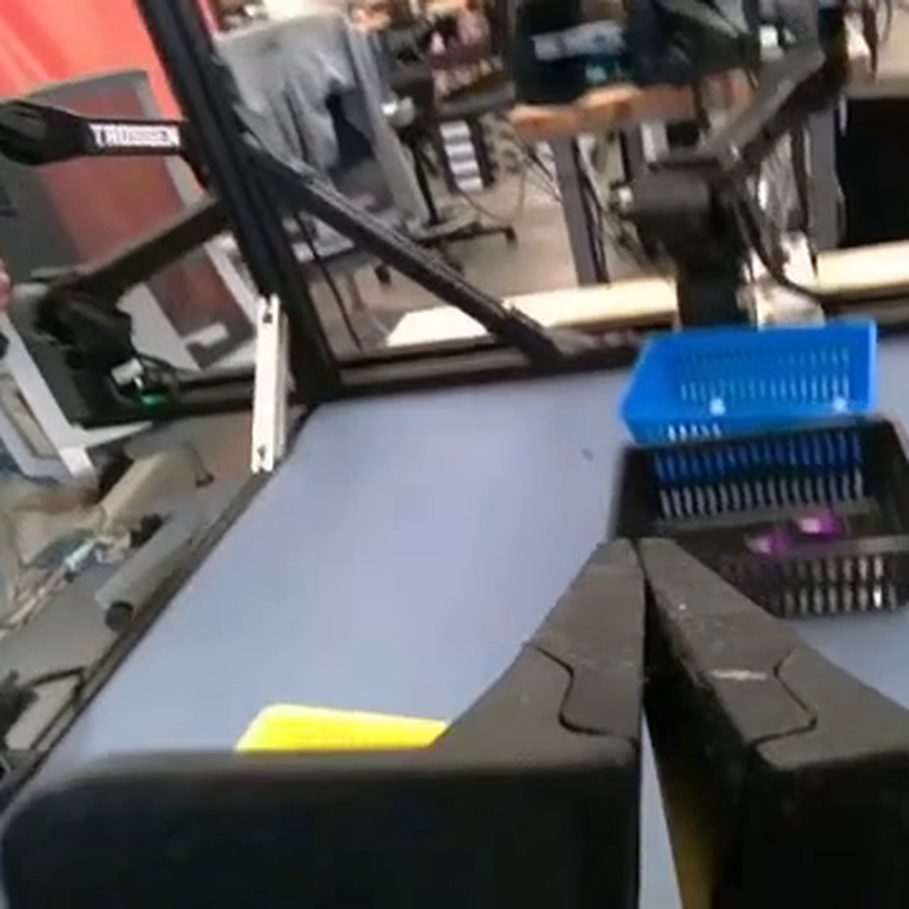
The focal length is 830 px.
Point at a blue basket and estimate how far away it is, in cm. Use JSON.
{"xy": [725, 380], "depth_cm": 58.5}
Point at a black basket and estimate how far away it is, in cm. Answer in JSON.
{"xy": [725, 493], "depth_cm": 48.6}
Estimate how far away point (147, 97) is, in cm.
157.2
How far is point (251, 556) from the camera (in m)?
0.576
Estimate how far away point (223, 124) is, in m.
0.643
